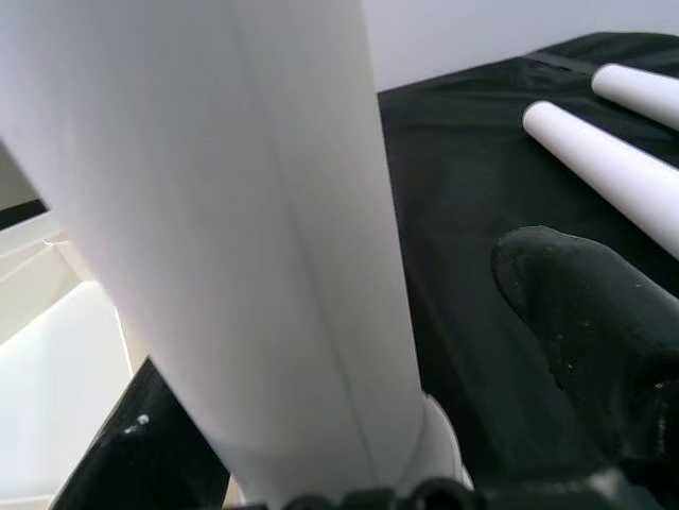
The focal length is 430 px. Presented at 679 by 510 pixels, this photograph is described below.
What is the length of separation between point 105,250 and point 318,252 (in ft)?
0.100

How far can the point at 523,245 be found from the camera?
0.088 metres

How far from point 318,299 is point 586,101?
58.4 centimetres

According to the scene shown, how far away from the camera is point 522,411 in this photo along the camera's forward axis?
0.698 ft

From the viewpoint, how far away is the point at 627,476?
5.8 cm

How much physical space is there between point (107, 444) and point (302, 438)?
0.028 meters

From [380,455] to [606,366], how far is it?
3.8 centimetres

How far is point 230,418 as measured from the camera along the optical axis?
0.063 m

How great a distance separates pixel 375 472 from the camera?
0.074 m

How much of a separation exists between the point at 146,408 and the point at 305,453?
0.081 feet

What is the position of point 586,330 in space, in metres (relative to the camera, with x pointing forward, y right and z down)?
(0.067, 0.039, 0.013)

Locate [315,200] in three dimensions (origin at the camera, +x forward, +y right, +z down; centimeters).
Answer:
(6.0, -0.3, -0.7)

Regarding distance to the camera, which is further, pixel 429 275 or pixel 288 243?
pixel 429 275

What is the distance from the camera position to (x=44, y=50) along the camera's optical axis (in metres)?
0.046

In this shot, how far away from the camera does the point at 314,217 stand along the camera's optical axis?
0.200 feet

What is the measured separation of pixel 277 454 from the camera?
66mm

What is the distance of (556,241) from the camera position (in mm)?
83

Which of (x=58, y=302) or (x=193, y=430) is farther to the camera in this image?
(x=58, y=302)

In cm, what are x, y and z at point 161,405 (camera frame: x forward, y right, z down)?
(6.4, -2.7, 2.3)

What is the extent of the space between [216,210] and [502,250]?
0.209 ft

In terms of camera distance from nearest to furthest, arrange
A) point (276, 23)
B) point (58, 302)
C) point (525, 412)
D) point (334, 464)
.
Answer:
point (276, 23) → point (334, 464) → point (525, 412) → point (58, 302)

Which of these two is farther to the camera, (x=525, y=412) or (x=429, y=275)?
(x=429, y=275)

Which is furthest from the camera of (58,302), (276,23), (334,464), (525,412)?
(58,302)
